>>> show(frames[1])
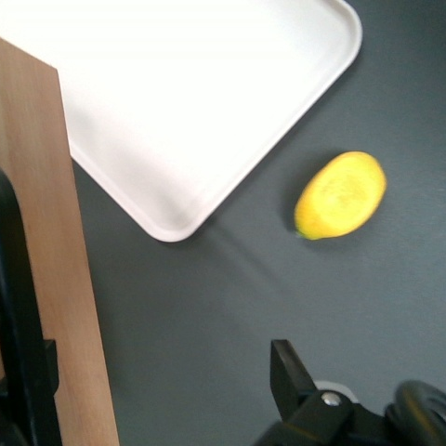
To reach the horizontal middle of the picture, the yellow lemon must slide left.
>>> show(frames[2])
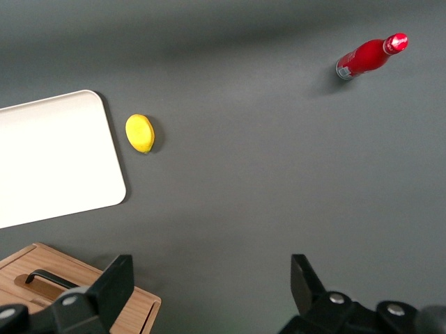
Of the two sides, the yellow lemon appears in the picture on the left.
